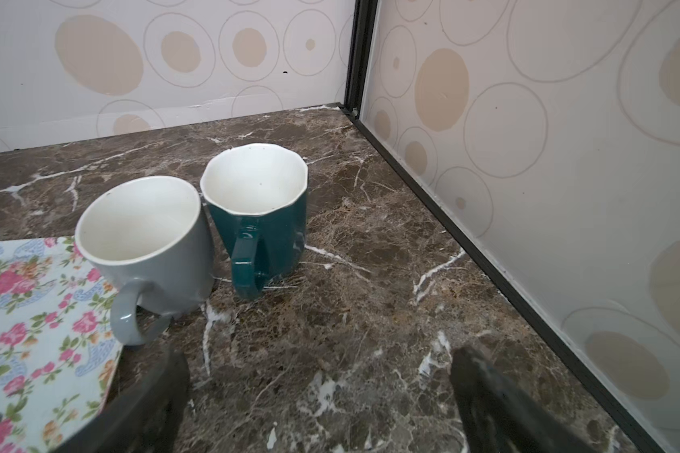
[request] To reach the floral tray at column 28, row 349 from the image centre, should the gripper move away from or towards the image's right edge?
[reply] away from
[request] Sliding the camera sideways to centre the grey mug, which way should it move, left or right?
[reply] left
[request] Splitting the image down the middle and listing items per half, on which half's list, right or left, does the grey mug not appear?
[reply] right
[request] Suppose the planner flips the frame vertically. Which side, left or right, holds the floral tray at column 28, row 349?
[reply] left
